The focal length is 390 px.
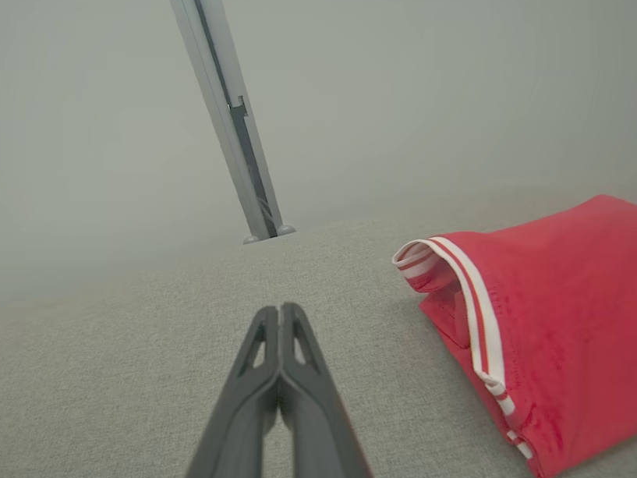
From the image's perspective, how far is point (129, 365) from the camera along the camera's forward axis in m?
0.319

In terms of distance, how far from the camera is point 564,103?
0.760 meters

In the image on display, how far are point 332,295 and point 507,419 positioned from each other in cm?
18.3

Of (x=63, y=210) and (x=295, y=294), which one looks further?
(x=63, y=210)

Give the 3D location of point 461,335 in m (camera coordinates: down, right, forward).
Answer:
(0.061, 0.090, 0.247)

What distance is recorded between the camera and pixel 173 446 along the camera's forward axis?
0.242 m

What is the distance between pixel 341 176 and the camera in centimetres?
78.1

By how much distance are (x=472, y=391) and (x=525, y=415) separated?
0.158 ft

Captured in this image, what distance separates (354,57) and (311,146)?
0.161 metres

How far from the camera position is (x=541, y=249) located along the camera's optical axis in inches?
10.50

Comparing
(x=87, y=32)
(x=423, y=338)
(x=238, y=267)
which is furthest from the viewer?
(x=87, y=32)

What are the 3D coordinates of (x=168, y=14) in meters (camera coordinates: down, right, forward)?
(-0.361, -0.243, 0.628)

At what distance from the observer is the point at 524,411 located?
0.664 feet

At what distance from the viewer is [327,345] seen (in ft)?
0.990

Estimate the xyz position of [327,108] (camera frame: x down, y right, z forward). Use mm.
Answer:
(-232, 13, 723)

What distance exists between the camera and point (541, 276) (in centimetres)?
25.0

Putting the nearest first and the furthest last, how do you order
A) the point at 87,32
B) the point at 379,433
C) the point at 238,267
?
1. the point at 379,433
2. the point at 238,267
3. the point at 87,32

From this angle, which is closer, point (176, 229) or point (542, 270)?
point (542, 270)

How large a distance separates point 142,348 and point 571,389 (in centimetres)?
32.5

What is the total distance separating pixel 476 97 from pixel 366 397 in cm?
65.0

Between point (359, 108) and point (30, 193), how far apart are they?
651mm

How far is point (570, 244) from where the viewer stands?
10.63 inches

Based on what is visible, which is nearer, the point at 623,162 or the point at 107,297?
the point at 107,297
